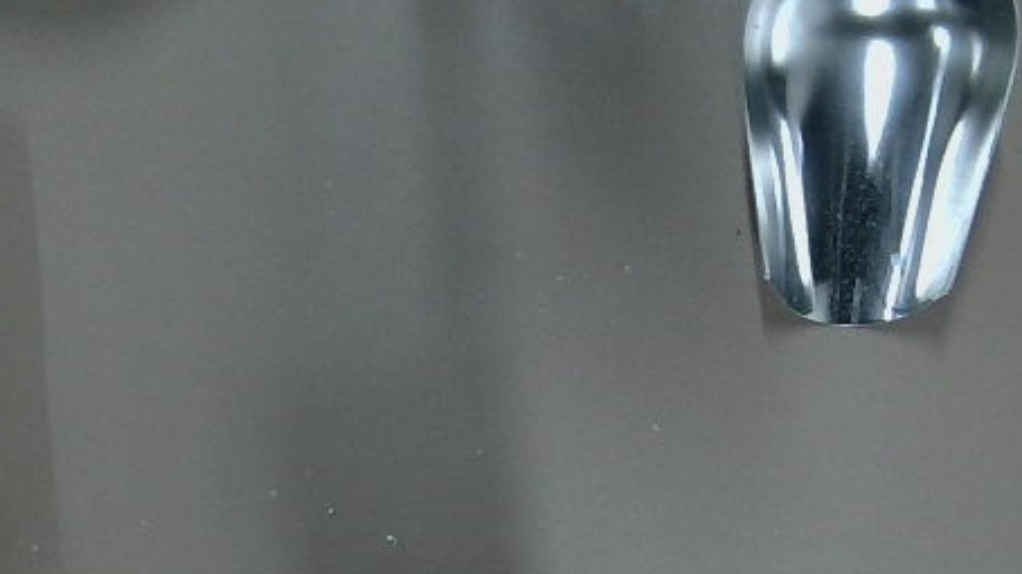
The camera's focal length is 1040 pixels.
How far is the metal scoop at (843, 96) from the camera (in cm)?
37.5
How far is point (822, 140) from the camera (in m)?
0.388
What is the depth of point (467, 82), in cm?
41.9
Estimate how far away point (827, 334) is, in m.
0.408
